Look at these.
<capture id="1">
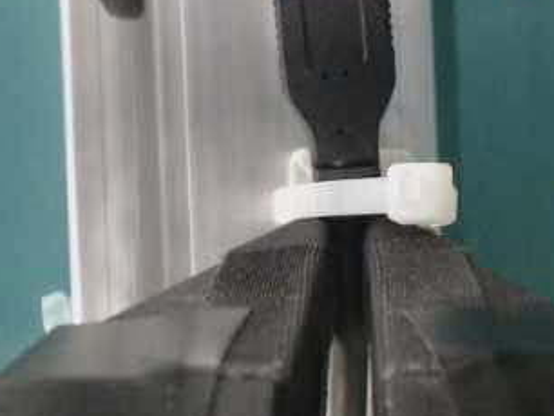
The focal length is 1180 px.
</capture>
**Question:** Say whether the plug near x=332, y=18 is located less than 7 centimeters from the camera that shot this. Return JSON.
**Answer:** {"answer": false}

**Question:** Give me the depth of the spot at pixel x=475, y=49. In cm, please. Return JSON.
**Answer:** {"answer_cm": 22.0}

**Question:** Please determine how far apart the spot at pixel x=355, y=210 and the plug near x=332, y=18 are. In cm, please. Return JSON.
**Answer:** {"answer_cm": 2.5}

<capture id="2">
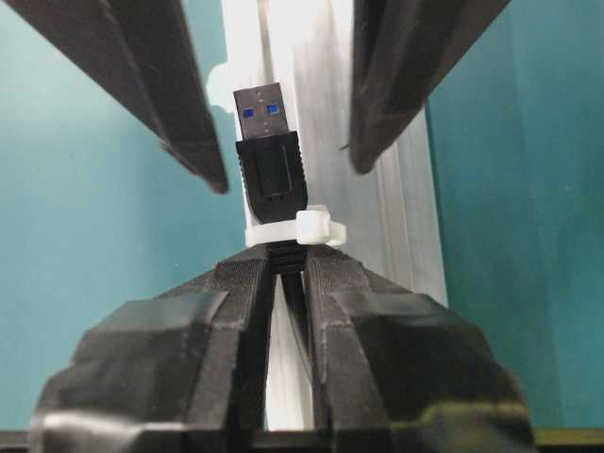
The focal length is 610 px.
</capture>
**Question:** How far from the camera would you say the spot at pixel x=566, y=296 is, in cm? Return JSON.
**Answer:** {"answer_cm": 22.1}

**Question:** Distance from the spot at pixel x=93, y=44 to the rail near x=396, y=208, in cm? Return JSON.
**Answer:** {"answer_cm": 13.2}

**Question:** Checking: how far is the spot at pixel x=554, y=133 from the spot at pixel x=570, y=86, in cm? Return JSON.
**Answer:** {"answer_cm": 1.9}

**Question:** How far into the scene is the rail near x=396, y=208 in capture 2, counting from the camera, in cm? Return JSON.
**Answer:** {"answer_cm": 19.8}

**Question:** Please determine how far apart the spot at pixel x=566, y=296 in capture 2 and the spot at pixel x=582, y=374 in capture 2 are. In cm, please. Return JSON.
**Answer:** {"answer_cm": 2.8}

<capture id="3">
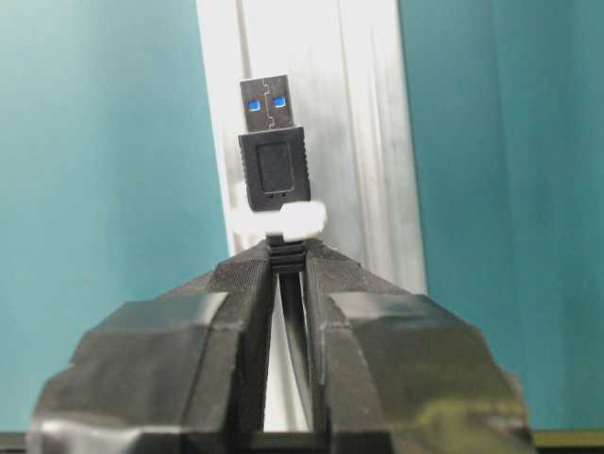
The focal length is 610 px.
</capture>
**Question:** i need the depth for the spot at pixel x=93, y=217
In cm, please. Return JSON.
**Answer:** {"answer_cm": 20.5}

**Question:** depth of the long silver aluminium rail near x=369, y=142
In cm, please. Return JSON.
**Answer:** {"answer_cm": 20.3}

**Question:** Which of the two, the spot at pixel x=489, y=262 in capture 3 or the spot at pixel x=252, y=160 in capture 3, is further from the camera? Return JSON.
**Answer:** {"answer": "spot at pixel x=489, y=262 in capture 3"}

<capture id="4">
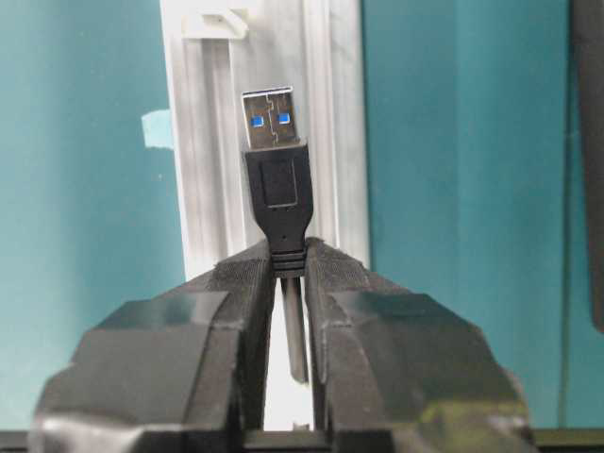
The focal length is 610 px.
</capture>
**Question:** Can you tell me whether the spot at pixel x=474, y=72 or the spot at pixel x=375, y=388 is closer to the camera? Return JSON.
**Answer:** {"answer": "spot at pixel x=375, y=388"}

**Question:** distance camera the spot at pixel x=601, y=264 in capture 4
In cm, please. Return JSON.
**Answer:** {"answer_cm": 24.0}

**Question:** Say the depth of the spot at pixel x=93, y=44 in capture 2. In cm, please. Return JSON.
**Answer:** {"answer_cm": 8.0}

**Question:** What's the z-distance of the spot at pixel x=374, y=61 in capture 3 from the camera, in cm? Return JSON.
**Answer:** {"answer_cm": 20.4}

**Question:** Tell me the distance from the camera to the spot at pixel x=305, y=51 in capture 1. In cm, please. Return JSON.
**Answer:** {"answer_cm": 15.3}

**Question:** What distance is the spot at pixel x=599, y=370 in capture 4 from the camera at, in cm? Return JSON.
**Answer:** {"answer_cm": 25.8}

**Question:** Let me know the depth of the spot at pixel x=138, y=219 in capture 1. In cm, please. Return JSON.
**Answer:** {"answer_cm": 19.5}

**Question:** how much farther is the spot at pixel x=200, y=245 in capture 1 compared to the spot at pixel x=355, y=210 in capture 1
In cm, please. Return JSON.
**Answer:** {"answer_cm": 4.2}

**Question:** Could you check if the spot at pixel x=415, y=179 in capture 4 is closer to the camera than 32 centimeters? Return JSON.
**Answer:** {"answer": true}

